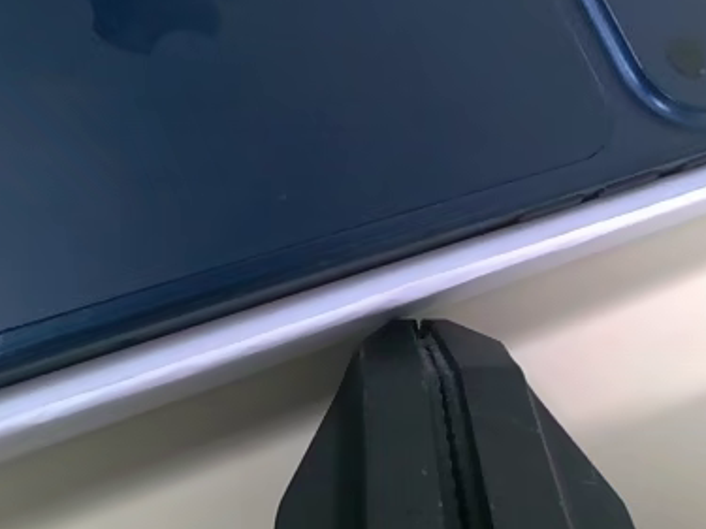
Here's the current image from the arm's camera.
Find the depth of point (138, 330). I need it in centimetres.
7.6 centimetres
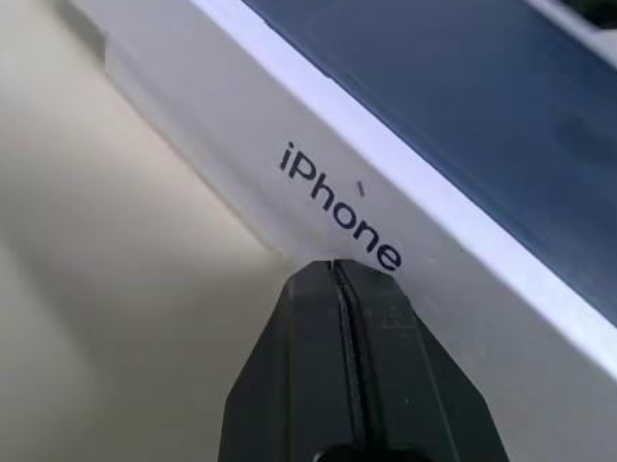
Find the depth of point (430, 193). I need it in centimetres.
8.3 centimetres
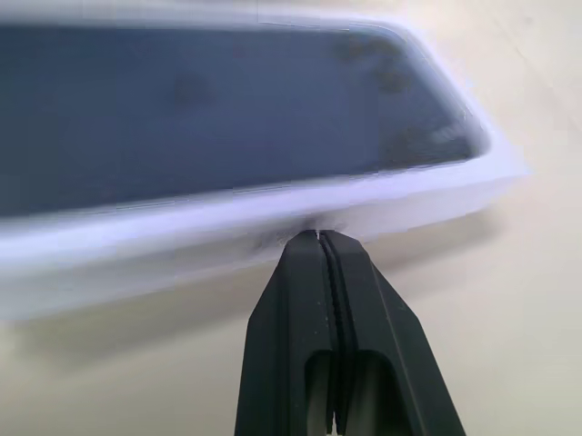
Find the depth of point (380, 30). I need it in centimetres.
14.8 centimetres
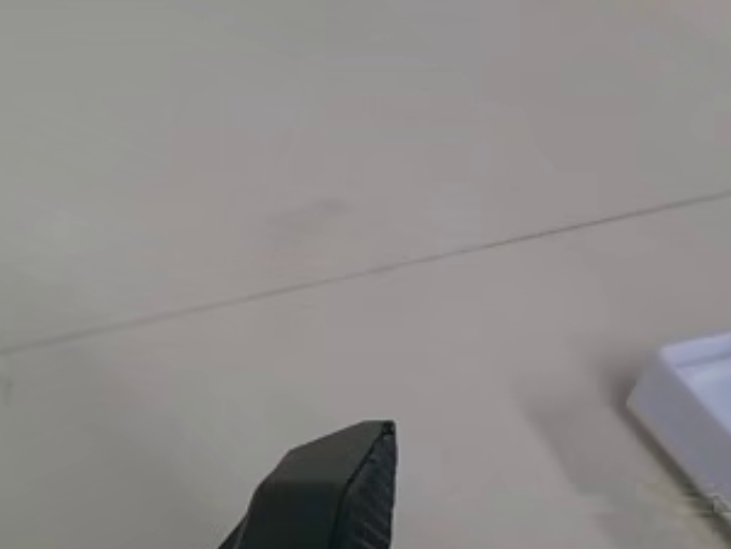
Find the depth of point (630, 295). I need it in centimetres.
29.7 centimetres
